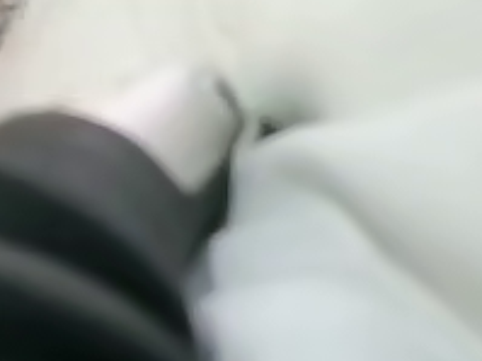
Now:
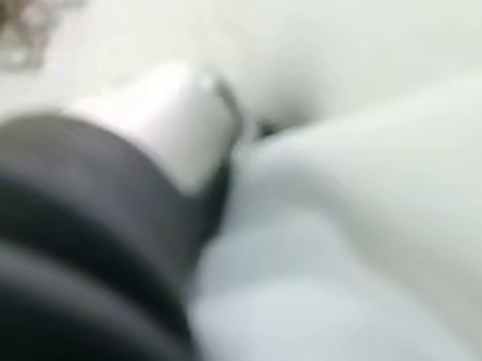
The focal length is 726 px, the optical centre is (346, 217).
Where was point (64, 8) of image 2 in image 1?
[12, 11]
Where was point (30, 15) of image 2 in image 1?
out of view
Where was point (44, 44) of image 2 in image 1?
out of view
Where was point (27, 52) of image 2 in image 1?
out of view
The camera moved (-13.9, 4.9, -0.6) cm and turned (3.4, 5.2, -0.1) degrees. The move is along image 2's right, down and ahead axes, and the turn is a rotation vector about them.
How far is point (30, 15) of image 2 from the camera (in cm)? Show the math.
Match in image 1: out of view, so can't triangulate
Estimated depth ≈ 88.0 cm
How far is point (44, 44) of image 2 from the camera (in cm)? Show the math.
Match in image 1: out of view, so can't triangulate
Estimated depth ≈ 81.9 cm
